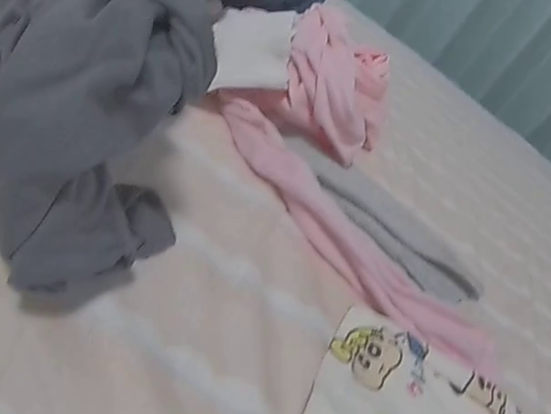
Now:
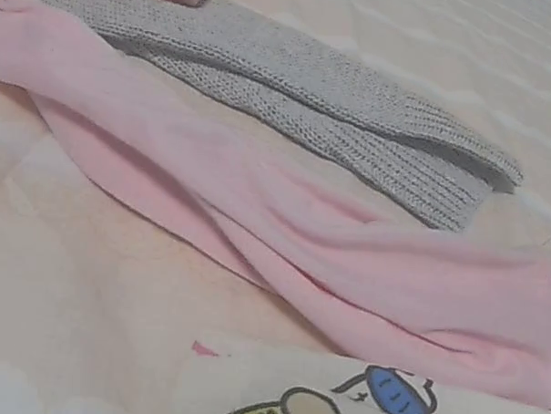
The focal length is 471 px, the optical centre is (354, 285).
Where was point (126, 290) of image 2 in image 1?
[324, 282]
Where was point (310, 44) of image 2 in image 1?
[395, 203]
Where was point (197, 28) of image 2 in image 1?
[346, 179]
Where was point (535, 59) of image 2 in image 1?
[517, 232]
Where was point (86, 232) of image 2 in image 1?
[310, 258]
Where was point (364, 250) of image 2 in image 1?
[409, 297]
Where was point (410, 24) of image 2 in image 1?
[444, 197]
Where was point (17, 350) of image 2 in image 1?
[290, 288]
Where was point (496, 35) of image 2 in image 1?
[496, 211]
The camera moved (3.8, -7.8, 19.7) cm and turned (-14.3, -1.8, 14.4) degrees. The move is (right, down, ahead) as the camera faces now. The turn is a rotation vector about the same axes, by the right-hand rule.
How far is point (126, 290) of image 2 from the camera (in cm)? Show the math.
Same point in image 1: (324, 282)
Lens distortion: too large to triangulate
Depth ≈ 11.4 cm
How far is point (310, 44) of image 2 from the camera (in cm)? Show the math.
Same point in image 1: (395, 203)
Lens distortion: too large to triangulate
Depth ≈ 20.6 cm
